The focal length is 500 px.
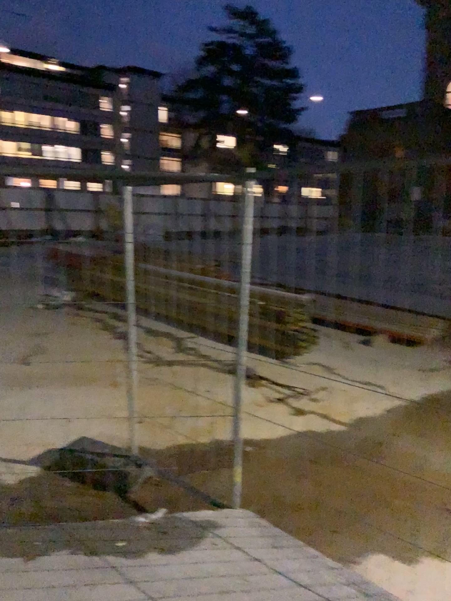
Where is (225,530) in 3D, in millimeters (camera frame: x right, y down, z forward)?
(5, 1140, 2404)

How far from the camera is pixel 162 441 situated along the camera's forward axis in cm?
384

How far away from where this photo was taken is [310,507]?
9.93 feet

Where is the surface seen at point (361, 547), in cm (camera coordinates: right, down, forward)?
(73, 136, 267)

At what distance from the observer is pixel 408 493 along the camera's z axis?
10.6 feet

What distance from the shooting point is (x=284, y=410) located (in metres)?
4.40

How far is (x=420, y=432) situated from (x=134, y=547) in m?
2.73

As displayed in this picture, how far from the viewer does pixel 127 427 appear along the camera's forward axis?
3955mm

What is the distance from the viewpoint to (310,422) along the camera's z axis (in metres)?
4.23

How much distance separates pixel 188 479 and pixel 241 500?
1.36ft

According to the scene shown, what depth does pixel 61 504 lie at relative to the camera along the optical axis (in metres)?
2.80

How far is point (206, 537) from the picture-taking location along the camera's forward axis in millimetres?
2359

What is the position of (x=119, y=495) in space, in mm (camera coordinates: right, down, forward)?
(-642, 1235, 3059)

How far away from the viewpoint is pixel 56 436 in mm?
3836

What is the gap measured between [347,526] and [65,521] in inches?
61.3
